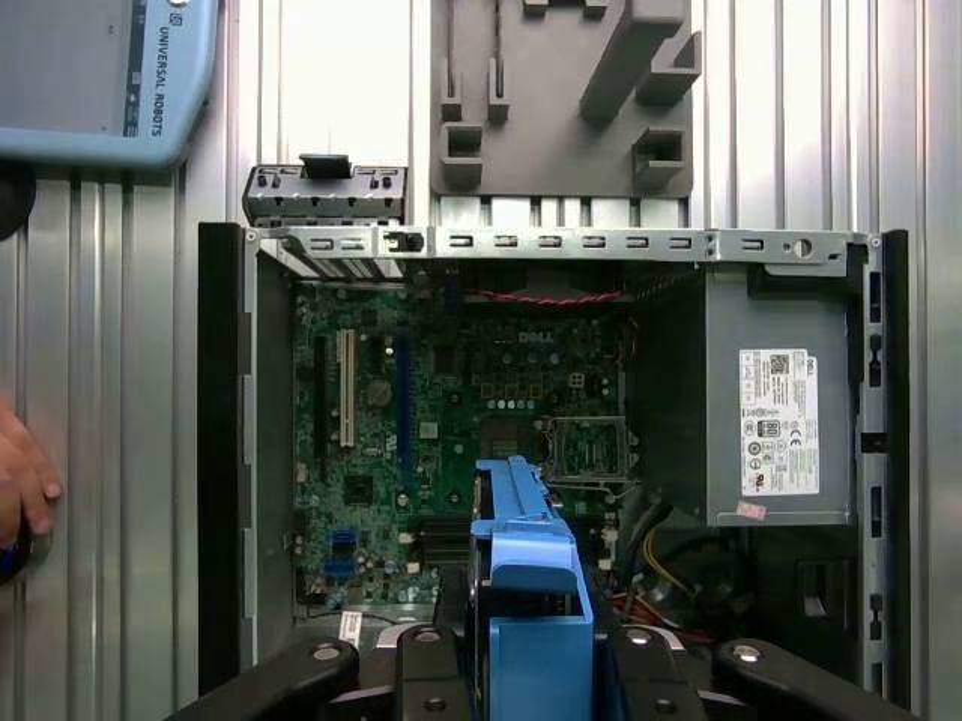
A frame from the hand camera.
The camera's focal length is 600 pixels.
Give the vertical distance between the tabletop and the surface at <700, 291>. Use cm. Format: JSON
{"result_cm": 15.0}

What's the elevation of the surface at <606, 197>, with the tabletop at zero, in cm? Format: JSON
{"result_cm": 0.0}

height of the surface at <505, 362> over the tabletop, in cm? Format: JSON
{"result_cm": 2.3}

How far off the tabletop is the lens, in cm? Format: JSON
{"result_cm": 46.6}

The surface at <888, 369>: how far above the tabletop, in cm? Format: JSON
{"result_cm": 16.9}

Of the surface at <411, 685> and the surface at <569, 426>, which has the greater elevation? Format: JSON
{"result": "surface at <411, 685>"}

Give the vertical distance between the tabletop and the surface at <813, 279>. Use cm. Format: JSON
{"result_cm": 16.6}

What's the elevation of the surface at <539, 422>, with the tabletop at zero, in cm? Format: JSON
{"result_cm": 2.0}

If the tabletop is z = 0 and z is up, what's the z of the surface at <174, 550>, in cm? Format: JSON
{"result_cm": 0.0}

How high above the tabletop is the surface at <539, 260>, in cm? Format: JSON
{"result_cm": 16.8}

